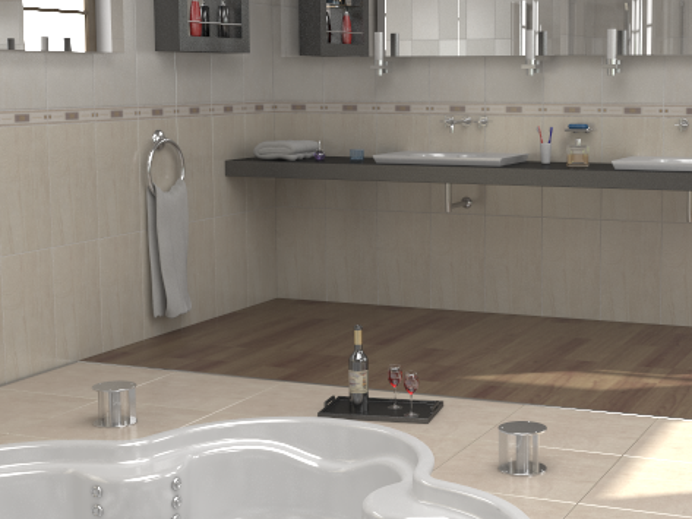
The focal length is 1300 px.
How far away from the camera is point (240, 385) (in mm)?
5152

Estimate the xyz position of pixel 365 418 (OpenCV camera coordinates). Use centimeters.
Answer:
(7, 56, 457)

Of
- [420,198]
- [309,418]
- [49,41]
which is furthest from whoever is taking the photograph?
[420,198]

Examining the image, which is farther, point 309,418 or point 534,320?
point 534,320

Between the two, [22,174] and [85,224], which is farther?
[85,224]

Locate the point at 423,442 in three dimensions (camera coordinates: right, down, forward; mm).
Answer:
(258, 603, 4294)

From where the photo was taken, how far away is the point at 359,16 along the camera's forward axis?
6.61m

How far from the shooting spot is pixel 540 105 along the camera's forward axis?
6324 mm

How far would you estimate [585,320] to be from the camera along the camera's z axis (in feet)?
20.7

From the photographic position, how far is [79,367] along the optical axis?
18.1 ft

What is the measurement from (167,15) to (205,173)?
85 cm

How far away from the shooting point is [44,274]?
5.43 m

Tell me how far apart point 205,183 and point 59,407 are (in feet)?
6.08

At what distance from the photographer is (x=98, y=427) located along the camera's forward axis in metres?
4.58

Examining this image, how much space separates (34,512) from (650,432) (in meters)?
2.03

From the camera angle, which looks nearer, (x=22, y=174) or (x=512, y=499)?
(x=512, y=499)

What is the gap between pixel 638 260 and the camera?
6203 millimetres

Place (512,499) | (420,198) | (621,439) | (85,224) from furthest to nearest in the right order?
(420,198)
(85,224)
(621,439)
(512,499)

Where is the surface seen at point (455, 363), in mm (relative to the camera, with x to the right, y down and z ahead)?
(463, 437, 5451)

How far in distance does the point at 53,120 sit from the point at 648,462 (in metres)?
2.84

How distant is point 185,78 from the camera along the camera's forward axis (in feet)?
20.5

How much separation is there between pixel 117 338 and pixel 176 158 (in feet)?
2.99

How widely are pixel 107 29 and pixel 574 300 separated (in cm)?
256
